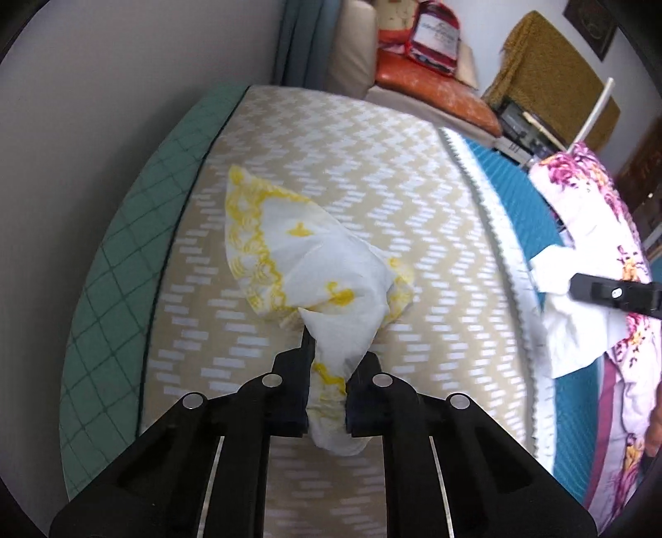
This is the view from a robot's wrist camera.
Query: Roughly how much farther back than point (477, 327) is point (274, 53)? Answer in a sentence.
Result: Subtracting the depth of point (477, 327) from that of point (274, 53) gives 50.6 centimetres.
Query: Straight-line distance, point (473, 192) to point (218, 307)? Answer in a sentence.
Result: Point (473, 192) and point (218, 307) are 29.3 centimetres apart.
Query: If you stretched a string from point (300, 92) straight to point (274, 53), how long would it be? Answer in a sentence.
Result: The distance separating point (300, 92) and point (274, 53) is roughly 69.6 centimetres.
